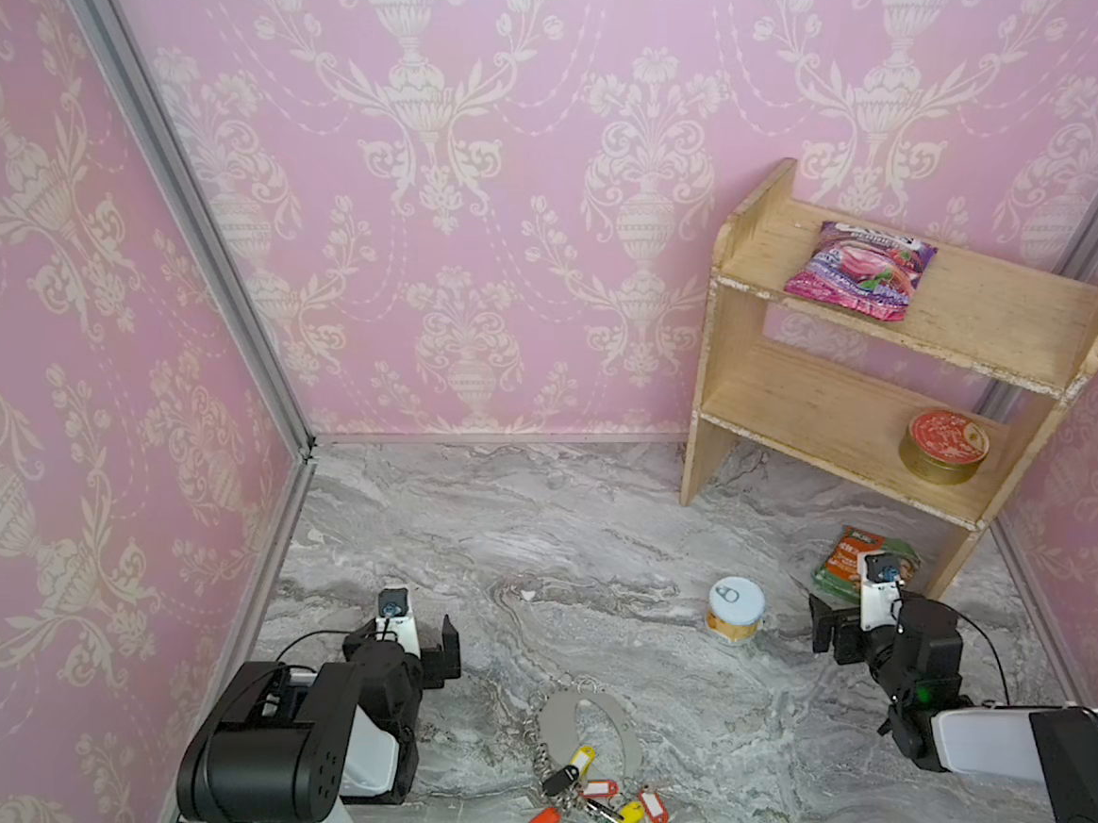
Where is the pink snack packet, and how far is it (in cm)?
(873, 273), 75.8 cm
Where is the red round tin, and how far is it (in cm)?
(939, 447), 87.6 cm
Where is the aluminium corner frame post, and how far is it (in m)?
(163, 140), 0.857 m
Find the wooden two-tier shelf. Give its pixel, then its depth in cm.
(944, 455), 86.6 cm
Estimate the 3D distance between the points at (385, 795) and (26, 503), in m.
0.451
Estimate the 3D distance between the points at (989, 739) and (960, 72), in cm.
74.7
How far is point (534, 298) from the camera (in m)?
1.056
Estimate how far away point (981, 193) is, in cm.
93.5
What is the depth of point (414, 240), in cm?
99.1
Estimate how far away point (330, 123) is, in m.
0.867
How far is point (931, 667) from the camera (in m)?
0.713
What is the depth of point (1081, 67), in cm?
81.4
